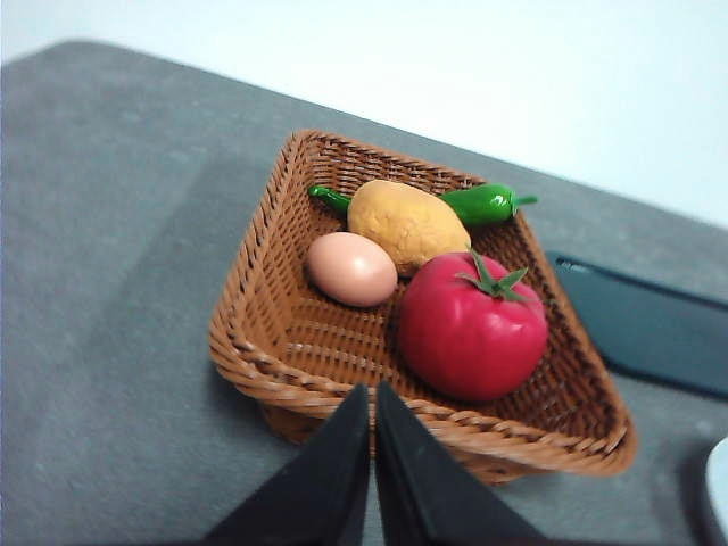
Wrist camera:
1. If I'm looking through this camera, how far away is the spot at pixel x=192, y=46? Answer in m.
around 0.652 m
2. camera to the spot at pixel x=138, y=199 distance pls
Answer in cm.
around 37.3 cm
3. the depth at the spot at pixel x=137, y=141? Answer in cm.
around 44.6 cm
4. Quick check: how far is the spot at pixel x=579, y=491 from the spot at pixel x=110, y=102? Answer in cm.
around 50.2 cm
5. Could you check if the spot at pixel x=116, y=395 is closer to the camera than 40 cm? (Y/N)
Y
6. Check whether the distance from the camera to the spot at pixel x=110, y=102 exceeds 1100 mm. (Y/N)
N
